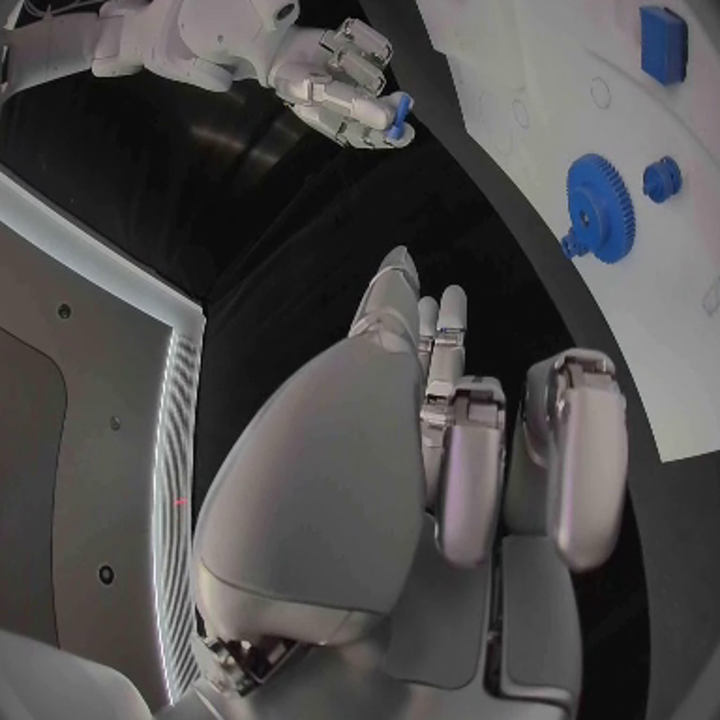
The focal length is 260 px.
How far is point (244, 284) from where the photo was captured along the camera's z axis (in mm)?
1190

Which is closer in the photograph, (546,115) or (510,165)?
(546,115)

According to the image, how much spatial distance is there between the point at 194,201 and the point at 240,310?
48.6 cm

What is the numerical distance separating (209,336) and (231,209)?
64.8 cm

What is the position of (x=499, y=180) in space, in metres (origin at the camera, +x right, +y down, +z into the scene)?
(0.184, -0.187, 0.270)

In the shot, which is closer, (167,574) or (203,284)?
(167,574)

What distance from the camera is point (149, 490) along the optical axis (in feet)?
3.135

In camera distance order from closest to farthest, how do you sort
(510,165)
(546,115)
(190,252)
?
(546,115) < (510,165) < (190,252)

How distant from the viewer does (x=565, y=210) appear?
0.162m

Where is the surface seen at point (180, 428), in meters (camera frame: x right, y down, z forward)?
(-0.990, 0.307, 1.173)

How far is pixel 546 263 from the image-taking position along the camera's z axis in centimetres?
25.2

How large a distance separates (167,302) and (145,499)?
92.5 cm

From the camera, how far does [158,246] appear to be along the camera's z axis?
106.9 centimetres

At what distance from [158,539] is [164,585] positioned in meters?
0.214

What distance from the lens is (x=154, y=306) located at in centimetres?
118.0

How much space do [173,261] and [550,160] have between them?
165.1cm

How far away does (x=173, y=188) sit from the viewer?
0.852 meters

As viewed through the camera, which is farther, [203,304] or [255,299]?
[203,304]

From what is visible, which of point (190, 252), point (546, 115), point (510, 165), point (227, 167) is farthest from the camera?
point (190, 252)

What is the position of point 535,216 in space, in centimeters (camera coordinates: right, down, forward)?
(19.9, -12.9, 22.8)

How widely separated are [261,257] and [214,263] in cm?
39.3

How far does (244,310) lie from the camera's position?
1.121 m

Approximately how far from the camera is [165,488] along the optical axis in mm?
1030
